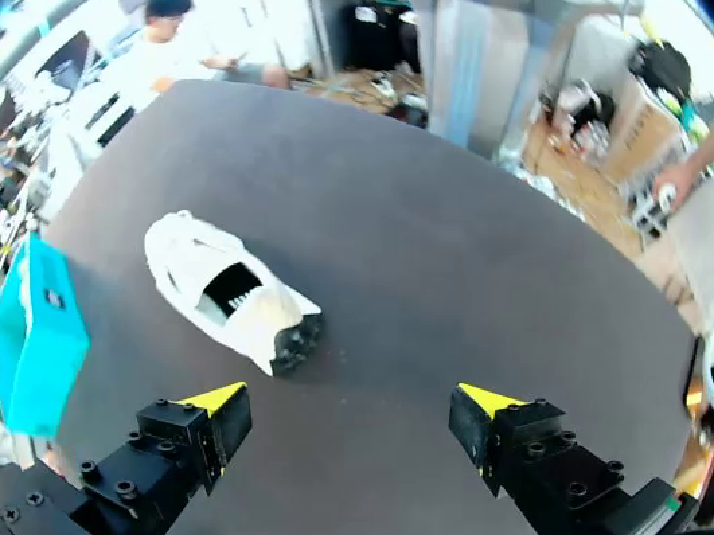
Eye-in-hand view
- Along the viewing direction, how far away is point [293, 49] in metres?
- 1.528 metres
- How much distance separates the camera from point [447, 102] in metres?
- 0.633 metres
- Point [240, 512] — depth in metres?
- 0.220 metres
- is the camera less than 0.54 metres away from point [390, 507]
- yes
